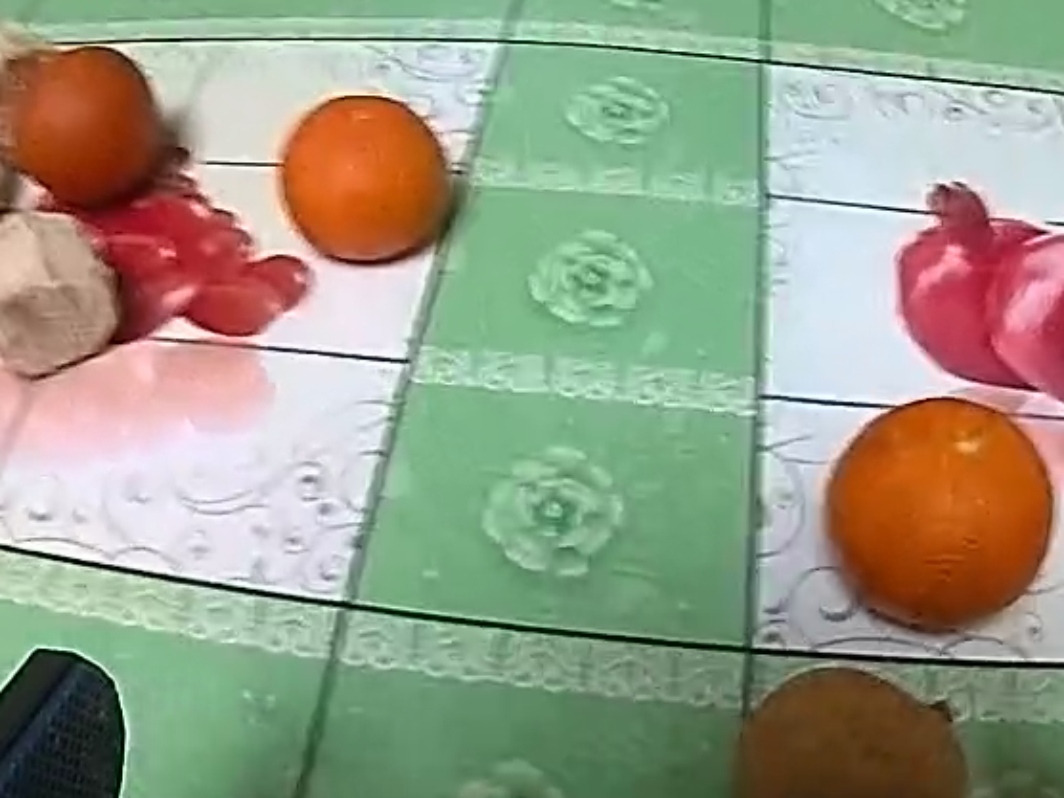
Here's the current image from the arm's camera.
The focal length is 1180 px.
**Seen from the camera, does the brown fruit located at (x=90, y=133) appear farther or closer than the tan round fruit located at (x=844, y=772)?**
Farther

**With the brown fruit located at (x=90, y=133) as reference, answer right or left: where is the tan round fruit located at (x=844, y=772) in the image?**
Right

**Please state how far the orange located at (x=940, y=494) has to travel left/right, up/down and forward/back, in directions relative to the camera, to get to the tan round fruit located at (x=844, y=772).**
1.6 cm left, 2.9 cm down, 2.1 cm back

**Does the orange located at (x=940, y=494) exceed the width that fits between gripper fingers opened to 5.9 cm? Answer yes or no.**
No

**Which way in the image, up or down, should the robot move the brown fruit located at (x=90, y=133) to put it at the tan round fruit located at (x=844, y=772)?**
Down

